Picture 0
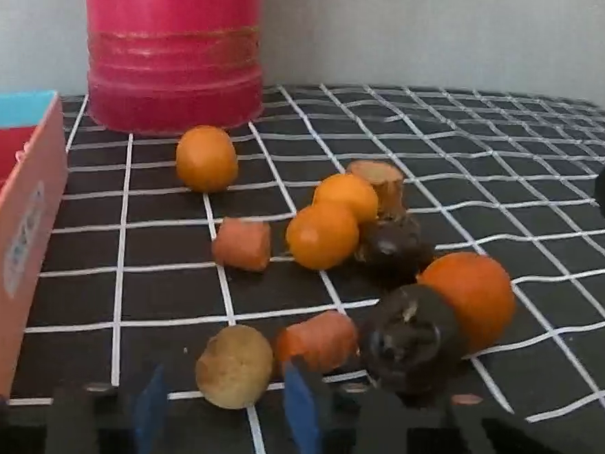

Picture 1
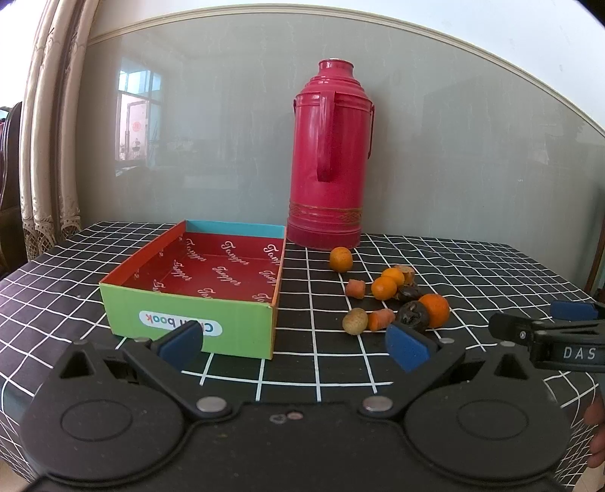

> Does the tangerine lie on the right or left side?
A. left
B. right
B
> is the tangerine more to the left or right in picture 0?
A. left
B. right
A
